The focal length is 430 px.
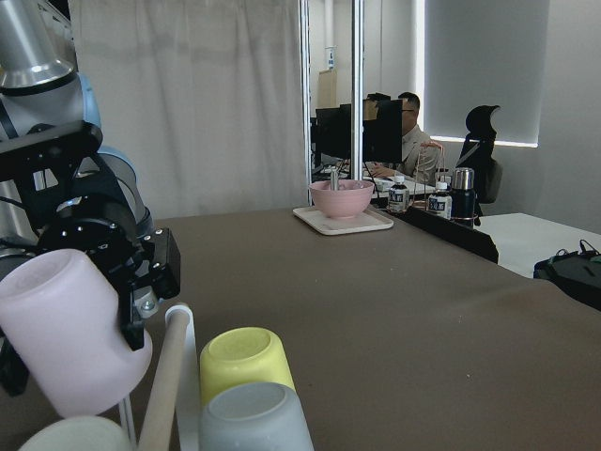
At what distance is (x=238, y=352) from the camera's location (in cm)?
29.5

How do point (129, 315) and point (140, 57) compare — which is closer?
point (129, 315)

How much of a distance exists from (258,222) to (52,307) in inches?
41.47

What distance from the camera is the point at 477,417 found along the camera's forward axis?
0.45m

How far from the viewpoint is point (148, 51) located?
1.81m

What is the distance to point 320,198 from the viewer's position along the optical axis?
128.0cm

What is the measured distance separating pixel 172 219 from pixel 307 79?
3.208ft

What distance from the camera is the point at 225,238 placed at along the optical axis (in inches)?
44.94

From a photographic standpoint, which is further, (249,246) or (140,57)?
(140,57)

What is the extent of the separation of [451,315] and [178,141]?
1.53m

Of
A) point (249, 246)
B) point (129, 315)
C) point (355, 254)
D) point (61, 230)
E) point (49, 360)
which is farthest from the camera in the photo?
point (249, 246)

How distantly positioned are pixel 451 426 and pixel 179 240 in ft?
2.83

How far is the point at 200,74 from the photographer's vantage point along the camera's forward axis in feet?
6.15

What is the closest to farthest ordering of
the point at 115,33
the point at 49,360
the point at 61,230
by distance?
the point at 49,360, the point at 61,230, the point at 115,33

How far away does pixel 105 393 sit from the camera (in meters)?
0.28

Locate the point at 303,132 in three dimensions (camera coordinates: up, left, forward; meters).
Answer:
(0.431, -0.010, 2.032)

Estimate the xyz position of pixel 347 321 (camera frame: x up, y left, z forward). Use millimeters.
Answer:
(-151, -72, 672)

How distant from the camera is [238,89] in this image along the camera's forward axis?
191.6 cm

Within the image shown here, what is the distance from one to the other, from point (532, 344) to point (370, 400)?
26.1cm

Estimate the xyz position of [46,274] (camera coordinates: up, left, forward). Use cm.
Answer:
(-3.0, 15.3, 26.0)

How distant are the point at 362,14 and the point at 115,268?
1.31 m

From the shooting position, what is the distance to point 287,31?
1.93 m

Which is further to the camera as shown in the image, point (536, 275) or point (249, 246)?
point (249, 246)
